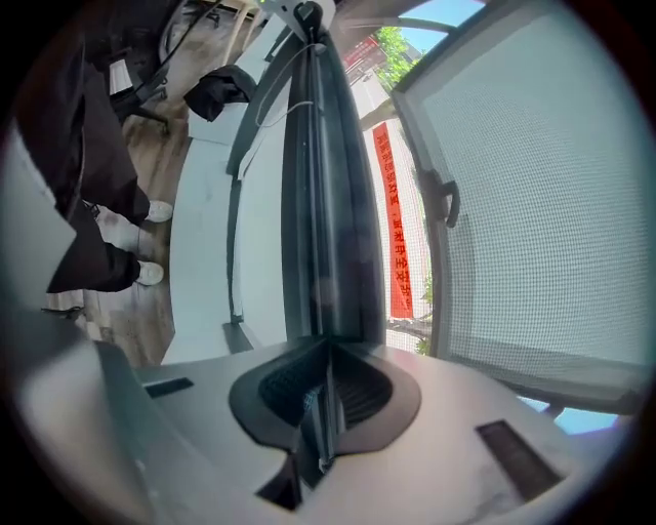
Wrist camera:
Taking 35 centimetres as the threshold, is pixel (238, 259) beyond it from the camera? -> Yes
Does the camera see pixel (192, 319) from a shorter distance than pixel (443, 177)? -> No
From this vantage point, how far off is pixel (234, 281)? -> Approximately 77.5 centimetres
